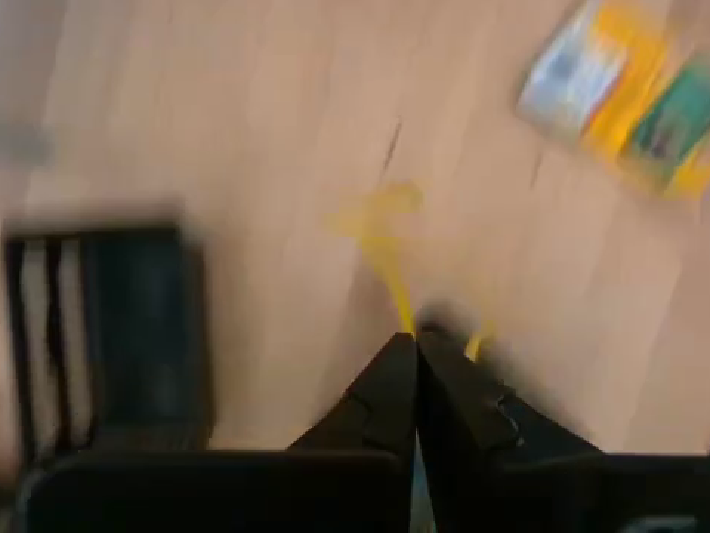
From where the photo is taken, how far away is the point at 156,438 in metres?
0.327

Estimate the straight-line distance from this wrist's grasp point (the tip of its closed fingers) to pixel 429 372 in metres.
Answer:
0.025

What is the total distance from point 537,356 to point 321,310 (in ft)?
0.451

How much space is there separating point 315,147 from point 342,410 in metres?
0.257

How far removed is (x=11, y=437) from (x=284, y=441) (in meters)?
0.203

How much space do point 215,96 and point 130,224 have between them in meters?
0.101

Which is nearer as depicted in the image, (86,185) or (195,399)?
(195,399)

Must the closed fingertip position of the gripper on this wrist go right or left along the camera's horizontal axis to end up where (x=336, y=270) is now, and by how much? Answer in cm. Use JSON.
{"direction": "left", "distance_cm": 2.4}

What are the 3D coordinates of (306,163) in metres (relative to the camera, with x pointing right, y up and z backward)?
(-0.030, 0.065, -0.306)

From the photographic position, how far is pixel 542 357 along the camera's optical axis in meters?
0.290

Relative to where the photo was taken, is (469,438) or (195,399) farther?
(195,399)

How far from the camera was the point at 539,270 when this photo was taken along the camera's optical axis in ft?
0.946

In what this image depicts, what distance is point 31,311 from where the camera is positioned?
0.291 metres

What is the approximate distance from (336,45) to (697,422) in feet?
1.046

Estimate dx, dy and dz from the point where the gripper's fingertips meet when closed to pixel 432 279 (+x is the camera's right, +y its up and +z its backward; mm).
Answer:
(36, 12, -188)

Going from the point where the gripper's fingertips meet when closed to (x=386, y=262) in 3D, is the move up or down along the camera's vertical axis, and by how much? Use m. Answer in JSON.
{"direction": "up", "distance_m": 0.022}

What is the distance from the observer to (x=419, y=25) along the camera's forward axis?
29.3cm

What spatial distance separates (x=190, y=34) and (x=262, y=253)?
0.151m

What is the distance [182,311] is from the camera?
0.320 m

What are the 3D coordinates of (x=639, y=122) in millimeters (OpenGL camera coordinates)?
(161, 82, -266)

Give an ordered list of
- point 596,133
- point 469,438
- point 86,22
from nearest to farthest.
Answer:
point 469,438, point 596,133, point 86,22

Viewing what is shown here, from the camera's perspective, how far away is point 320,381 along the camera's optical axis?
0.310 meters

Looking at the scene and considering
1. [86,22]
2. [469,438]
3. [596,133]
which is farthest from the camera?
[86,22]

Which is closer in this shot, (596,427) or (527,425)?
(527,425)

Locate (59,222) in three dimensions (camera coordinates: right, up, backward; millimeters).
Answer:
(-204, 30, -333)

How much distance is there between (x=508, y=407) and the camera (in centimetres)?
6.9

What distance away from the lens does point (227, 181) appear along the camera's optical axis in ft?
1.032
